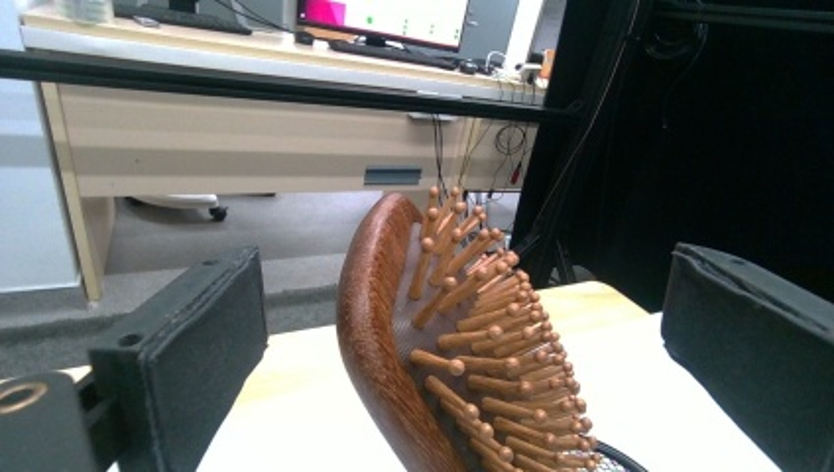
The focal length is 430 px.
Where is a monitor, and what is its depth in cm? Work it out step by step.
Pixel: (412, 22)
Opposite edges: (297, 25), (463, 25)
Apparent size = 463 - 297 = 166 px
True size ~ 60.7 cm
Distance from the camera = focal length * true size / apparent size = 430 * 60.7 / 166 = 157.2 cm
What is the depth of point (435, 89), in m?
1.339
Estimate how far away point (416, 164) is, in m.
1.497
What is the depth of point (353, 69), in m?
1.210
